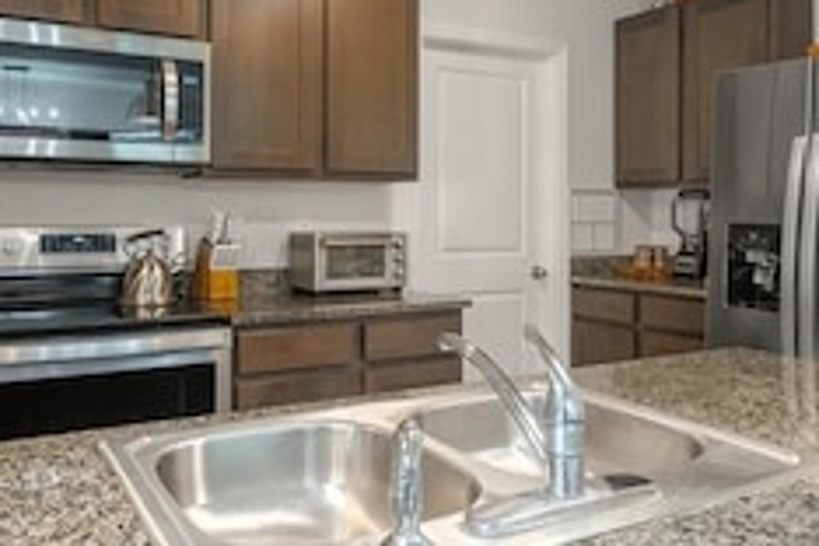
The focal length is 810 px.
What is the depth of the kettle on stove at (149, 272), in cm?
275.9
